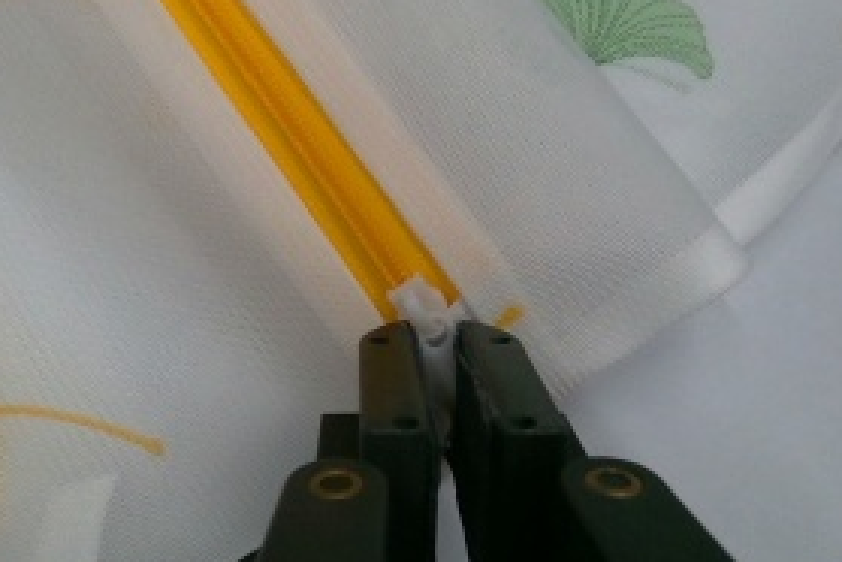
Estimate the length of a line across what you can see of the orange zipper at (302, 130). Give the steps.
Physical span ~ 1.2 cm
Edges: (269, 155), (327, 112)
Span in the image = sqrt((327 - 269)**2 + (155 - 112)**2) = 72 px
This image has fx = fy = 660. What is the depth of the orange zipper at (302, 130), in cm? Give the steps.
Depth = focal length * physical span / span in the image = 660 * 1.2 / 72 = 11.0 cm
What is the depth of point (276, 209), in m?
0.11
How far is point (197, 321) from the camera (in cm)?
12.5
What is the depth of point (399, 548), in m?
0.08
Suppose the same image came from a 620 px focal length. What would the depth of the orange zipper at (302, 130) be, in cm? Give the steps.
Depth = focal length * physical span / span in the image = 620 * 1.2 / 72 = 10.3 cm
